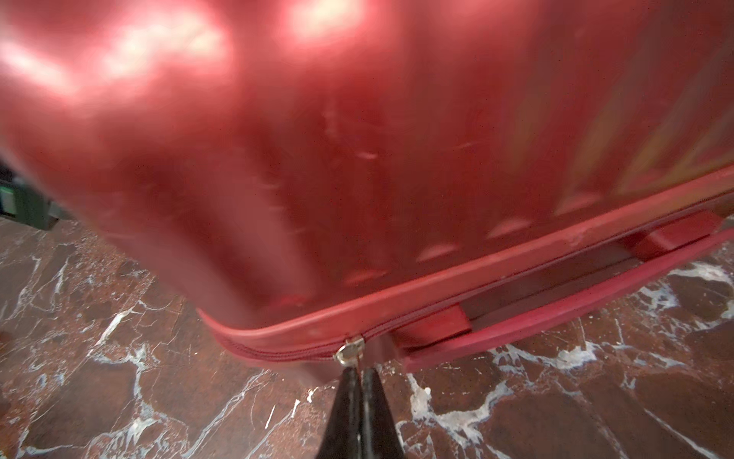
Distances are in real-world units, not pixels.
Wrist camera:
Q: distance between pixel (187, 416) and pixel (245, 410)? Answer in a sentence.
The distance is about 2.1 in.

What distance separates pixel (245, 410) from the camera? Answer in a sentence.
Its depth is about 8.7 in.

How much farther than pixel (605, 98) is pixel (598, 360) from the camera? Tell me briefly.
Roughly 5.8 in.

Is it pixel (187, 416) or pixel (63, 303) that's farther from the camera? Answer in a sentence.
Pixel (63, 303) is the farther one.

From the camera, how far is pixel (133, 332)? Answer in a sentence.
The camera is 10.9 in from pixel (133, 332).

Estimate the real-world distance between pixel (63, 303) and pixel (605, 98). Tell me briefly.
19.5 in or so.

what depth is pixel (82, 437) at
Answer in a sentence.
It's about 8.9 in away.

